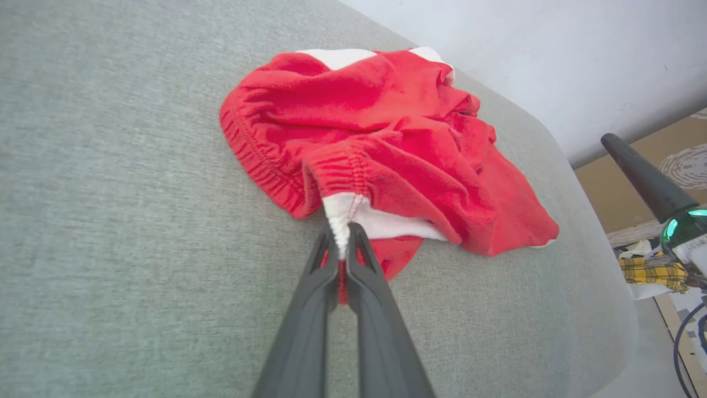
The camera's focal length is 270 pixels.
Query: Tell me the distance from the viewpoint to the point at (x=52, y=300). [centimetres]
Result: It's about 9.9cm away.
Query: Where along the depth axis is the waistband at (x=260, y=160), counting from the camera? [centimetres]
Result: Looks like 14.7cm.
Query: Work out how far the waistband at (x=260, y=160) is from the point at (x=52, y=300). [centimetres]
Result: 10.1cm or so.
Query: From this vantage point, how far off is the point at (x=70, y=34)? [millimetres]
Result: 138mm, roughly.
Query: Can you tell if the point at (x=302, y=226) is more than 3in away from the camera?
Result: Yes.
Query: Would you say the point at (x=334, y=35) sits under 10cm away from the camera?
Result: No.
